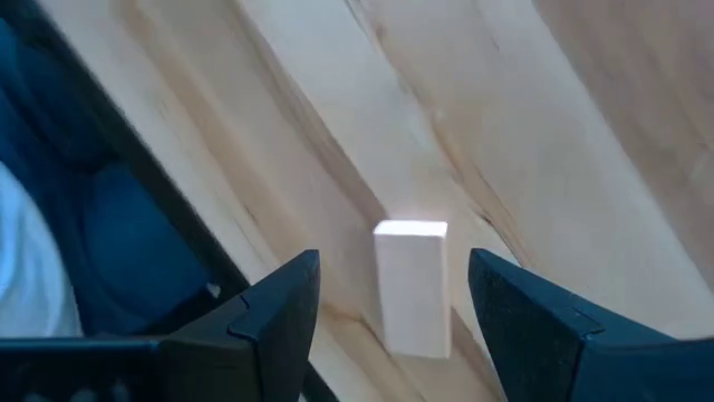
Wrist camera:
| the plain light wooden block grip opening (centimeters) | 3.1 |
